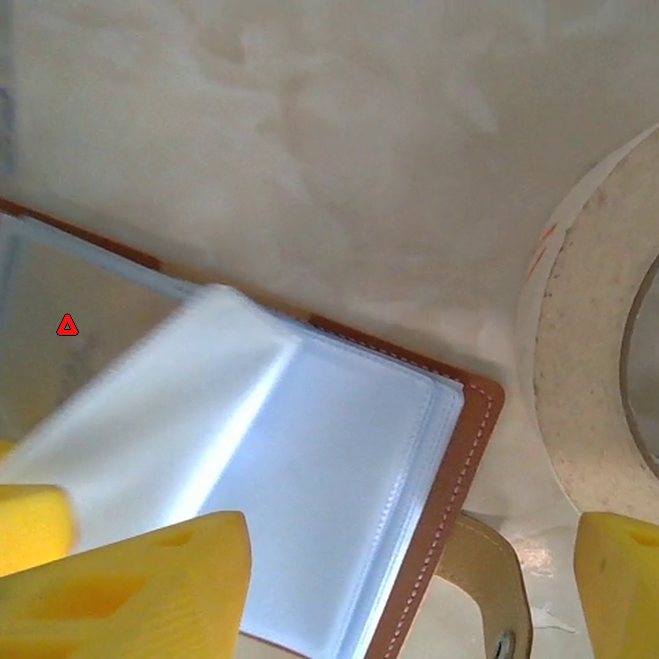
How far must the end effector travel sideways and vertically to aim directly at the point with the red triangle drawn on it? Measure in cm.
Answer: Move 9.6 cm left and 1.0 cm up to align with the point with the red triangle drawn on it.
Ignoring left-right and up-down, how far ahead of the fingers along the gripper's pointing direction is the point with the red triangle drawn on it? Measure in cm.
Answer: Roughly 6.8 cm.
